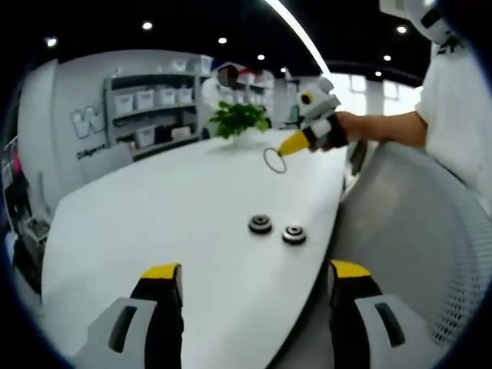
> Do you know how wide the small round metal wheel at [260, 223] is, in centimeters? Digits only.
4.1
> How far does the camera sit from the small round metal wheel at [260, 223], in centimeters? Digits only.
28.6
